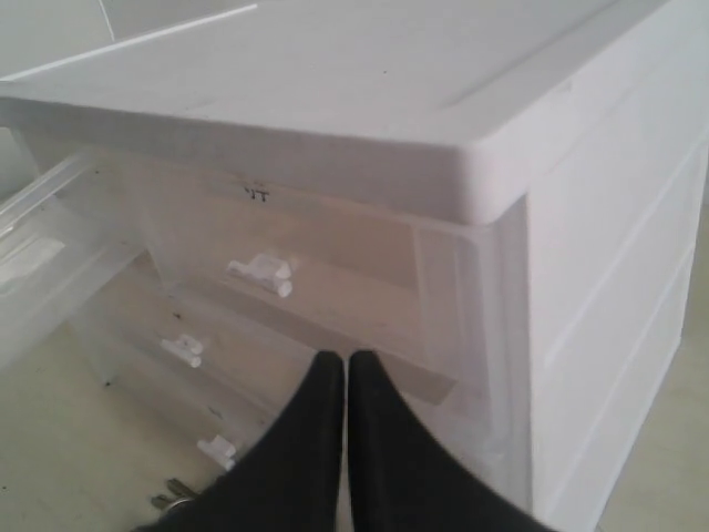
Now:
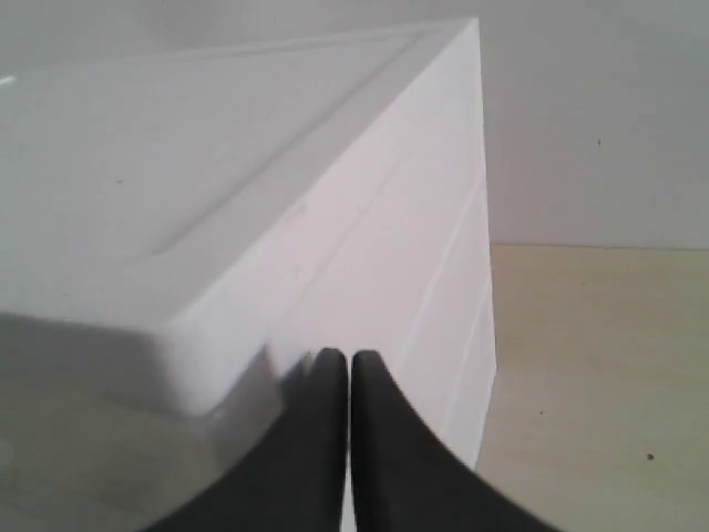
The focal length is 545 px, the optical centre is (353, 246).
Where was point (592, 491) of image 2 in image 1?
out of view
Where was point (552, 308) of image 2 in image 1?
out of view
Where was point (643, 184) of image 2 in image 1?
out of view
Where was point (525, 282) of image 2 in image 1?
out of view
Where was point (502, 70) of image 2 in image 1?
out of view
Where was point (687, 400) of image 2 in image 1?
out of view
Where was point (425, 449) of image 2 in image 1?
on the gripper
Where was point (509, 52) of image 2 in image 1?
out of view
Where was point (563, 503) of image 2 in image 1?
out of view
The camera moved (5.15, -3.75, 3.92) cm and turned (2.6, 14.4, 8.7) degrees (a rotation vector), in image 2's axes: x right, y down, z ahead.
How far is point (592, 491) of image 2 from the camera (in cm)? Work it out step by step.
Match in image 1: out of view, so can't triangulate
Depth ~ 27.8 cm
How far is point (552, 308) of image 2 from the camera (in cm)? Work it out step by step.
Match in image 1: out of view, so can't triangulate
Depth ~ 41.3 cm
